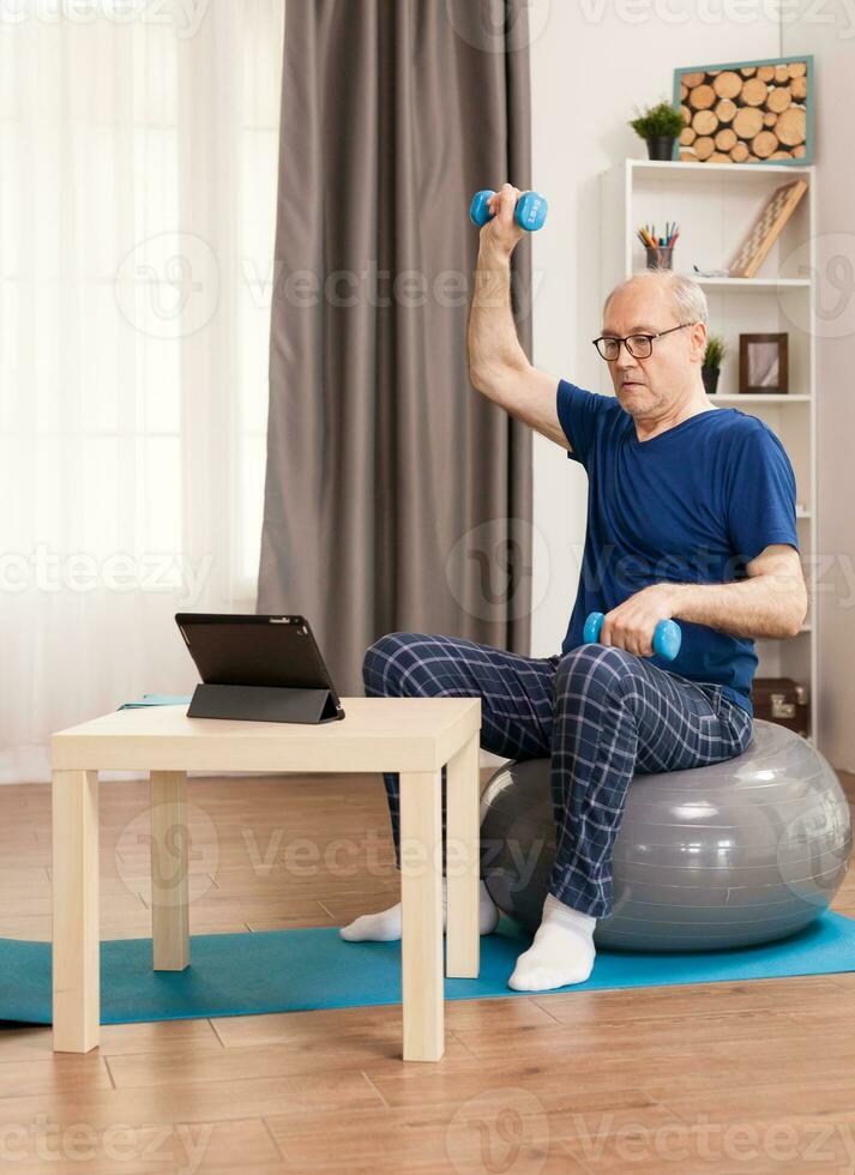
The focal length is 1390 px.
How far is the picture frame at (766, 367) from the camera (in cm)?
380.3
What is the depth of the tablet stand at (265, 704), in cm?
165.4
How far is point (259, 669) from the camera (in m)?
1.653
